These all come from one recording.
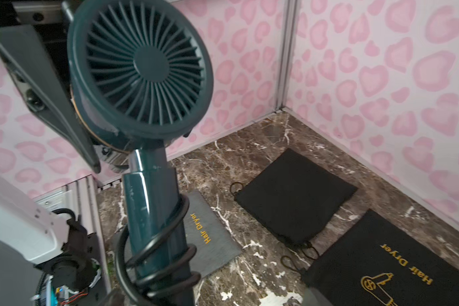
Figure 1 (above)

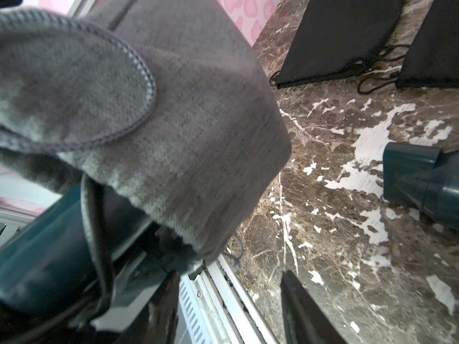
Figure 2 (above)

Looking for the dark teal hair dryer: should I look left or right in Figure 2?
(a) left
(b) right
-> b
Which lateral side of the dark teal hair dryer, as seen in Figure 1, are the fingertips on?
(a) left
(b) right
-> b
